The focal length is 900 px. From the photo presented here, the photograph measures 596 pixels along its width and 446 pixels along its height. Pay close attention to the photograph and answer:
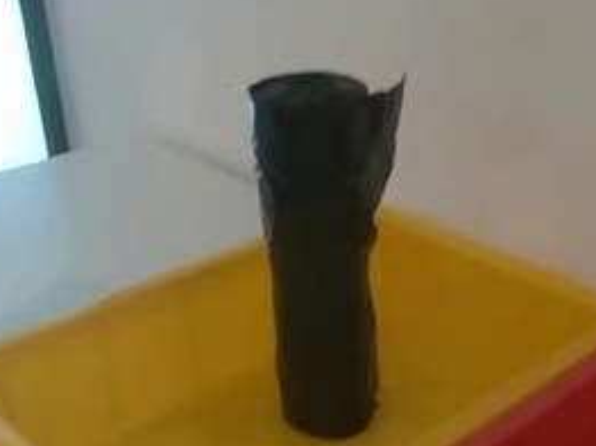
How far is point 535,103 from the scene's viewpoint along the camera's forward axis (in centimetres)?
43.6

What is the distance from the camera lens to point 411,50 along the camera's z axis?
1.622ft

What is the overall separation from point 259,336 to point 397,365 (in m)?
0.078

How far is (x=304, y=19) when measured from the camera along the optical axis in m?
0.564

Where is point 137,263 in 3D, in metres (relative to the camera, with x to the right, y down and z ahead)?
(-0.107, 0.029, 0.615)

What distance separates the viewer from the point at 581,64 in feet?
1.345

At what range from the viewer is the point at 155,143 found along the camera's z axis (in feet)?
2.542

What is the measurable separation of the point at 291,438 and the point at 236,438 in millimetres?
27

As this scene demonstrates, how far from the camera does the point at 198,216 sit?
0.665 meters

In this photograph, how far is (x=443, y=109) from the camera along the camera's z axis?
19.22 inches

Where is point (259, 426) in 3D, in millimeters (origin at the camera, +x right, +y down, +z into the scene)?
(-19, 104, 448)

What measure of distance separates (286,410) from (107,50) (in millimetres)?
462

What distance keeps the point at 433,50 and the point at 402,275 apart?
4.80 inches

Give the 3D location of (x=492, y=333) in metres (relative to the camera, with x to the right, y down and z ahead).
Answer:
(0.102, 0.058, 0.460)

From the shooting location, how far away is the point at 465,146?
48.1cm

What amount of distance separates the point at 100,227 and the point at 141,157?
0.114 metres

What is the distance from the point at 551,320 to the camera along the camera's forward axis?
16.85 inches

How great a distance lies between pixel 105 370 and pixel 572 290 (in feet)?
0.758
